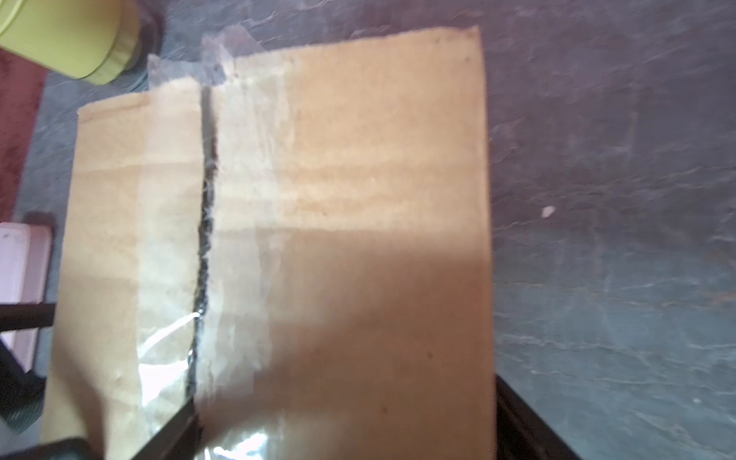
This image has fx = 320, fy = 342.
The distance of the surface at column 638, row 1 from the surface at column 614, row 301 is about 16.9 centimeters.
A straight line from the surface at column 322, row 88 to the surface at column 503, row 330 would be 18.6 centimeters long.
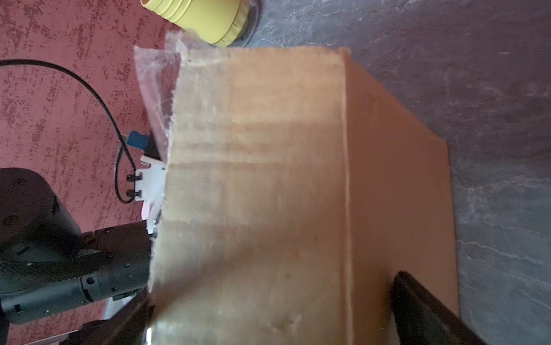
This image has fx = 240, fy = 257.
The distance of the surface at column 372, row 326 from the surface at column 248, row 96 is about 8.2 centimeters.
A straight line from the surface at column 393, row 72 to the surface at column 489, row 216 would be 14.4 centimeters long.
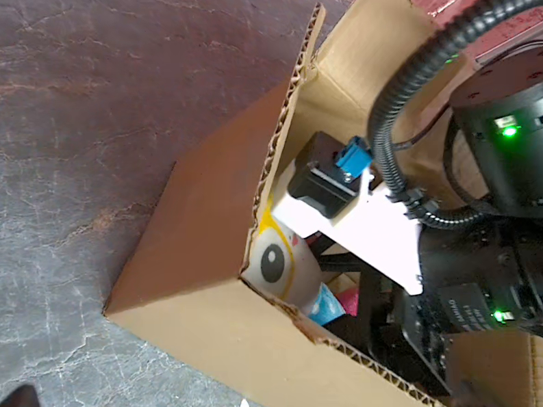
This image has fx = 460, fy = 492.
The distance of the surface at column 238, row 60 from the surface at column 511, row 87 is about 31.1 centimeters.
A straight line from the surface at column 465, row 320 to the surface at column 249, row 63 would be 31.5 centimeters long.
